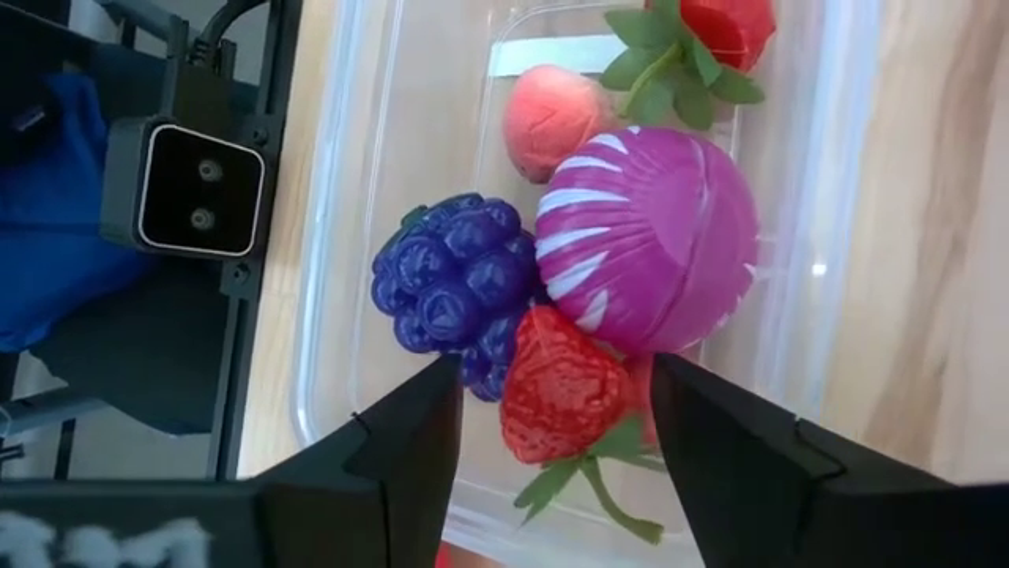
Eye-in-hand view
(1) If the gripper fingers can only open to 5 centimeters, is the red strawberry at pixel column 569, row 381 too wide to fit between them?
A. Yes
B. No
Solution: B.
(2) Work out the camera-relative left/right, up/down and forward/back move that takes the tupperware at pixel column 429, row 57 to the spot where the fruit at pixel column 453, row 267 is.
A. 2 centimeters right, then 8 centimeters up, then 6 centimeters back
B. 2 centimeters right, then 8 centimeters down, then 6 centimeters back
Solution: B.
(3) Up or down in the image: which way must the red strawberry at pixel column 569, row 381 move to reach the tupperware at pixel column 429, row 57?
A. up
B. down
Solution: A.
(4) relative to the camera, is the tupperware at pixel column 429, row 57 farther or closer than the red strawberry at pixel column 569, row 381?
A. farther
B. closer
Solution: A.
